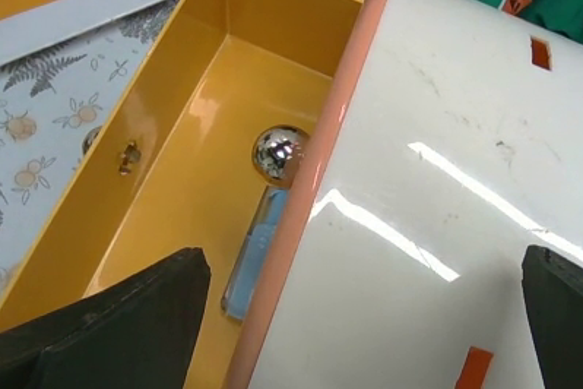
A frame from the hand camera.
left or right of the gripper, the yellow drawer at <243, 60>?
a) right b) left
b) left
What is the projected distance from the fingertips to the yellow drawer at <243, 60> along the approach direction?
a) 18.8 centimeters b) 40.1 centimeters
a) 18.8 centimeters
